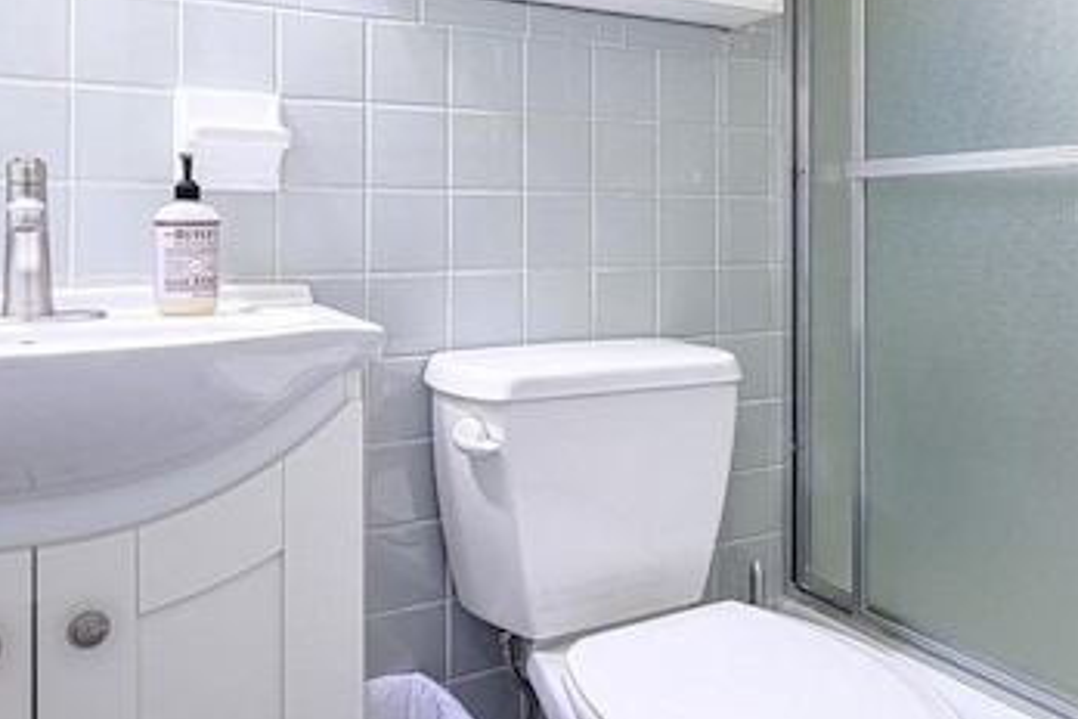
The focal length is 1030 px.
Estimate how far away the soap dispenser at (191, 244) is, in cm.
113.3
